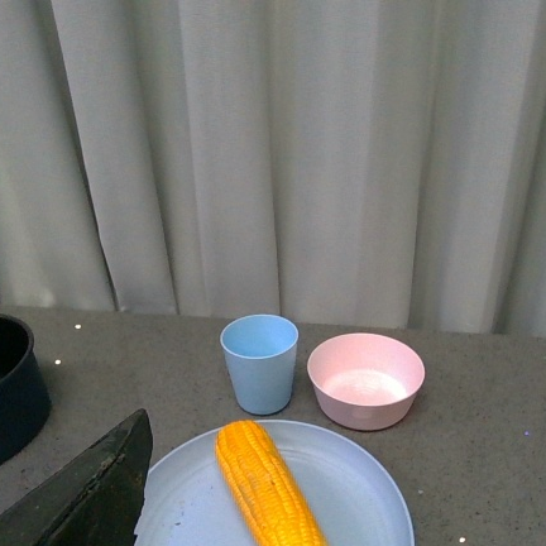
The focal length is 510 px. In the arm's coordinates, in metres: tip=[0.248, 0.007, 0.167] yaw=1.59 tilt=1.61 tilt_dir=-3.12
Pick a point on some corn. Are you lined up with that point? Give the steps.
Corn: pixel (273, 506)
Where the gripper would land if lowered vertically: below the image
Gap right in the image ≈ -0.040 m
Gap up in the image ≈ 0.179 m
Image right, in the arm's axes = (cos(yaw), sin(yaw)) = (cos(1.59), sin(1.59)) = (-0.019, 1.000)
Image up, in the arm's axes = (-sin(yaw), cos(yaw)) = (-1.000, -0.019)
Move = gap right * image right + gap up * image up = -0.040 * (-0.019, 1.000) + 0.179 * (-1.000, -0.019) = (-0.178, -0.043) m
New position = tip + move = (0.248, 0.007) + (-0.178, -0.043) = (0.070, -0.036) m
Length of the move = sqrt((-0.178)^2 + (-0.043)^2) = 0.183 m
Lined up (within 0.02 m)? 0.183 >= 0.02, so no
